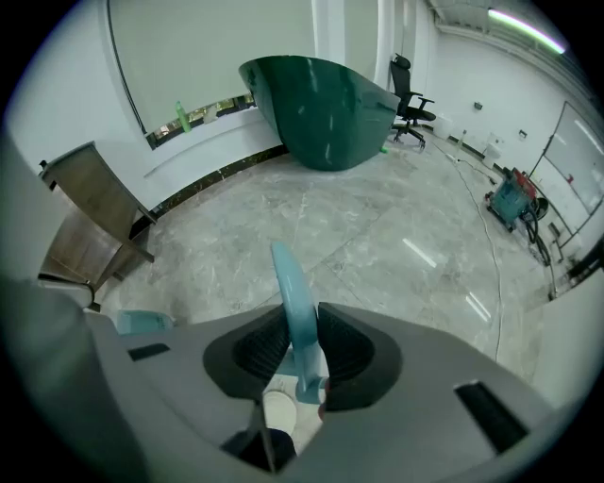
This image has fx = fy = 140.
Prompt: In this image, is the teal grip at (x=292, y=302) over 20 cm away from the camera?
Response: No

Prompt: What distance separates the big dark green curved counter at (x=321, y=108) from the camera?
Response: 54.7 cm

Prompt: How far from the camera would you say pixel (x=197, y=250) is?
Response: 63.1 cm

